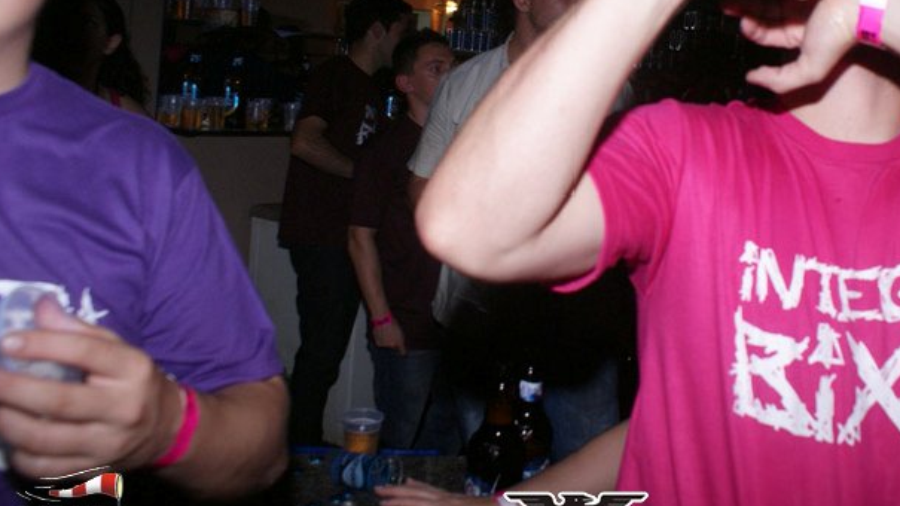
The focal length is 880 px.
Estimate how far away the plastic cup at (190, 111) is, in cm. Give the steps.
Endpoints: (192, 97), (190, 131)
Actual size ≈ 11.4 cm
Size in the image = √((192 − 190)² + (131 − 97)²) = 34 px
Depth = focal length × actual size ÷ size in the image = 880 × 11.4 ÷ 34 = 295.1 cm
